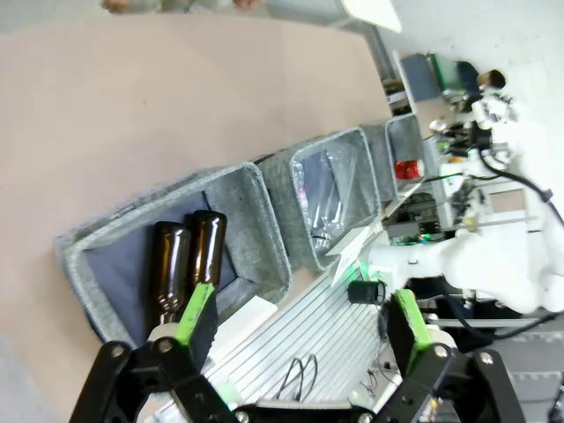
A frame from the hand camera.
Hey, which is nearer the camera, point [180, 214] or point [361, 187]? Point [180, 214] is closest.
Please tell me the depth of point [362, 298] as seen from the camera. Somewhere near 0.783 m.
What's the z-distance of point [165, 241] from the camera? Its depth is about 0.380 m.
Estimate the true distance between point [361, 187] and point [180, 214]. Roughly 0.405 m.
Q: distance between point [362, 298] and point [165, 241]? Somewhere around 0.555 m.
